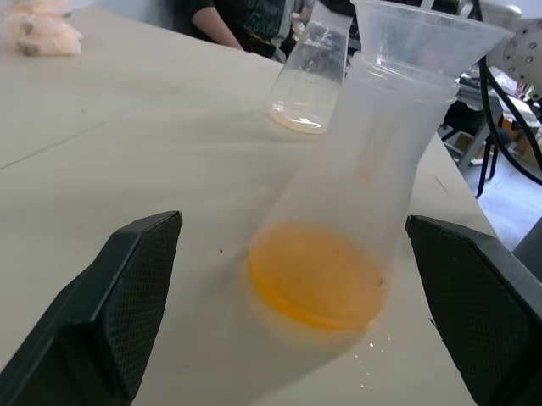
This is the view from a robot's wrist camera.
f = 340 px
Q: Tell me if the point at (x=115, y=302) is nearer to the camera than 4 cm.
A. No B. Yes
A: A. No
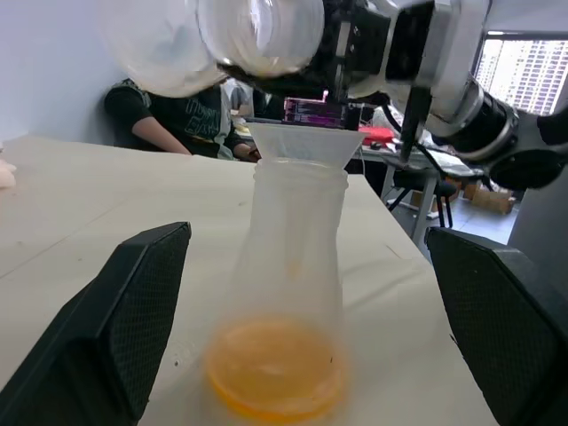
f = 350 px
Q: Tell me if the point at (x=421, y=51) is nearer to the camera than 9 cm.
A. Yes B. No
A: B. No
